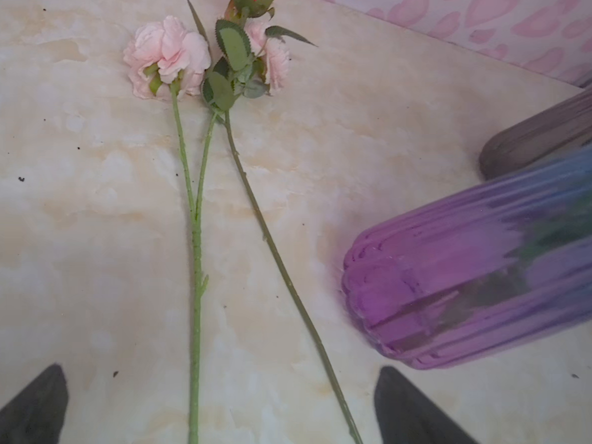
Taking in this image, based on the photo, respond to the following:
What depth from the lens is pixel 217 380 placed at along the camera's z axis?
22.5cm

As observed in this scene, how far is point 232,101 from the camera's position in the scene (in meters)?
0.307

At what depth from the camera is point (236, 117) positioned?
32.5 cm

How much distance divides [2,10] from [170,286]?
288mm

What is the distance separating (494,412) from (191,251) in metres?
0.272

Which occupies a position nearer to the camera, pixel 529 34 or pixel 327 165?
pixel 327 165

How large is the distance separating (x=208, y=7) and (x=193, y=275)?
12.20 inches

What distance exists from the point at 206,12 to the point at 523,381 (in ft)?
1.518

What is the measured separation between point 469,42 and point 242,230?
1.901 ft

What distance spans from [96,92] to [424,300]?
296 mm

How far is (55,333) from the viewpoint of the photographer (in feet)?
0.607

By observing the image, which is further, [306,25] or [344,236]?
[306,25]

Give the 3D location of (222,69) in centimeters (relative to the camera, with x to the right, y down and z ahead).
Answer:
(-7.1, -13.7, 30.6)

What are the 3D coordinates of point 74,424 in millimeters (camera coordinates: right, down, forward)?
(-125, 108, 176)

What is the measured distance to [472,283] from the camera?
0.733 ft

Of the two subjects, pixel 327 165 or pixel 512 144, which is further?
pixel 512 144

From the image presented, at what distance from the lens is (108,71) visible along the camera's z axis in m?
0.274

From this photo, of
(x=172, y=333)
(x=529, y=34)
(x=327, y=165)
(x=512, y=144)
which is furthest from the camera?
(x=529, y=34)

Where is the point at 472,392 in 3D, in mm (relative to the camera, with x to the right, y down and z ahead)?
(135, 126, 323)

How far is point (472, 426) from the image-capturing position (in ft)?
1.017

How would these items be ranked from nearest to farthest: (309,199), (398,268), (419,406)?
(419,406) → (398,268) → (309,199)

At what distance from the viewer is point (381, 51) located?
0.496 meters

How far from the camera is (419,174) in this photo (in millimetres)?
415
